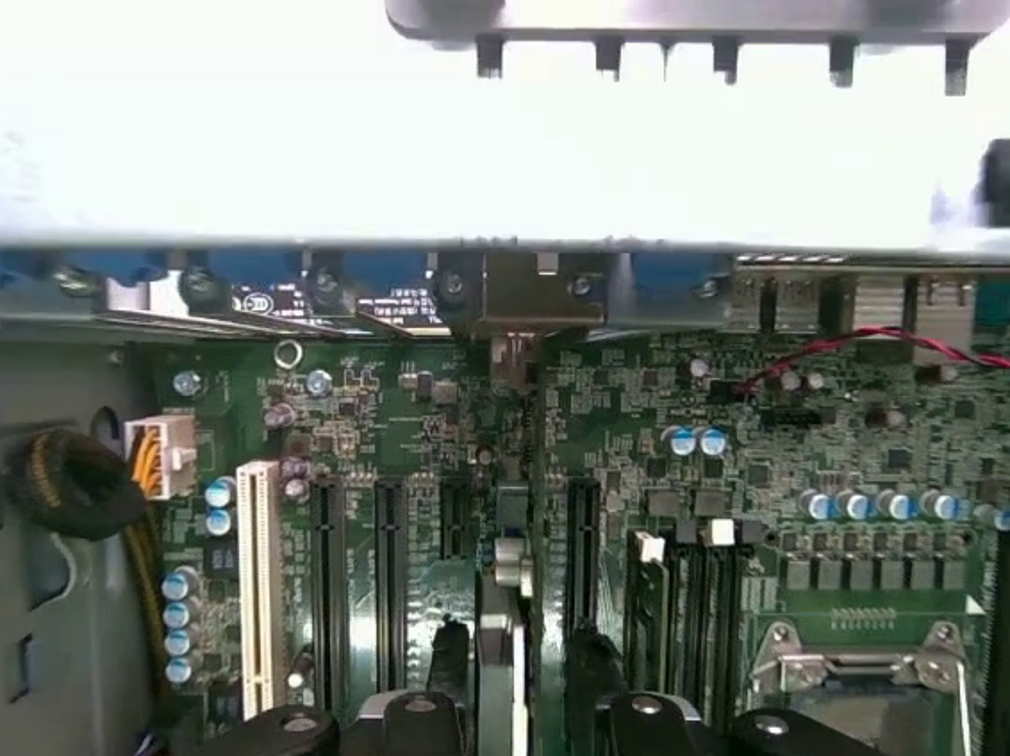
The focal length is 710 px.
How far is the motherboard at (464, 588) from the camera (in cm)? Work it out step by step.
Actual size ≈ 27.1 cm
Opposite edges: (166, 598), (994, 573)
Size in pixels = √((994 - 166)² + (598 - 573)²) = 828 px
Distance from the camera = focal length · actual size / size in pixels = 710 · 27.1 / 828 = 23.2 cm
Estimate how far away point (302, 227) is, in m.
0.072
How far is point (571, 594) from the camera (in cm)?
22.7
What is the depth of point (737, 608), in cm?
22.8
